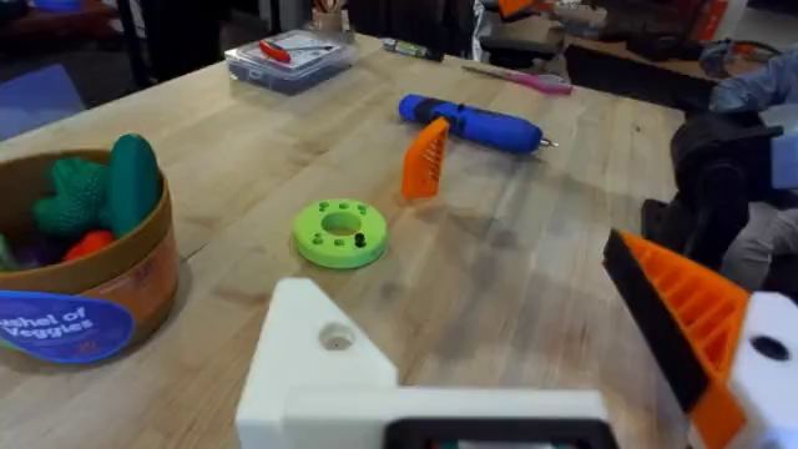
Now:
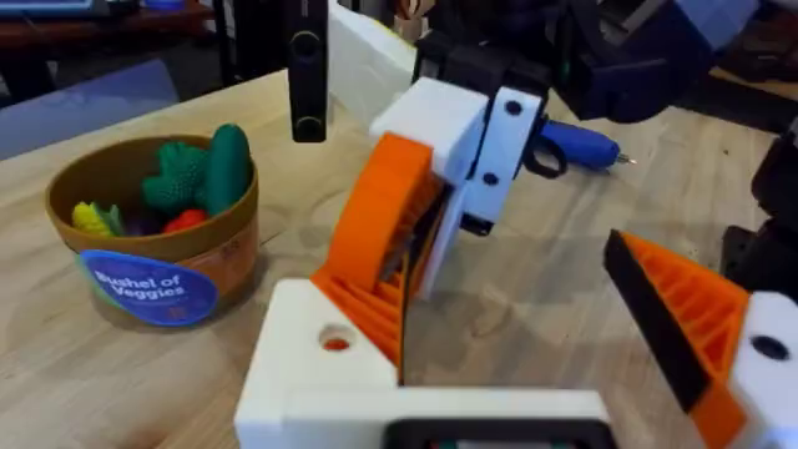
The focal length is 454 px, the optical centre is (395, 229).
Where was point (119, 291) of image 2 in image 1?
[13, 332]
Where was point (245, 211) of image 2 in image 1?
[157, 228]
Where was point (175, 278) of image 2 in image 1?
[79, 311]
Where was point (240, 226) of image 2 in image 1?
[152, 245]
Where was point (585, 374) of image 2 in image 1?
[525, 359]
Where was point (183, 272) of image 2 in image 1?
[90, 303]
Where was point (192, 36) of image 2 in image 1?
[96, 38]
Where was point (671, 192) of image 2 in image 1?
[592, 171]
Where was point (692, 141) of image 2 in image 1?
[607, 121]
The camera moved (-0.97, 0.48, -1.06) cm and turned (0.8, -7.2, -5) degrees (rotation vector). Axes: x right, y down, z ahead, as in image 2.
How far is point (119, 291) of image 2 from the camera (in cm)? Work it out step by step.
Match in image 1: (13, 332)
Lens distortion: small
Without the rotation = (13, 332) rotated by (-0.8, 7.2, 5) degrees = (94, 301)
Parallax in x = 94 - 119 = -25 px
Pixels from centre = 94 - 395 = -301 px
Depth = (focal length × move right - pixels from centre × move ahead) / parallax = (454 × (-0.97) - (-301) × (-1.06)) / (-25) = (-440.38 - 319.06) / (-25) = -759.44 / (-25) = 30.4 cm
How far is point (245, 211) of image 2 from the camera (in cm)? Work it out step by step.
Match in image 1: (157, 228)
Lens distortion: small
Without the rotation = (157, 228) rotated by (-0.8, 7.2, 5) degrees = (226, 217)
Parallax in x = 226 - 245 = -19 px
Pixels from centre = 226 - 395 = -169 px
Depth = (focal length × move right - pixels from centre × move ahead) / parallax = (454 × (-0.97) - (-169) × (-1.06)) / (-19) = (-440.38 - 179.14) / (-19) = -619.52 / (-19) = 32.6 cm
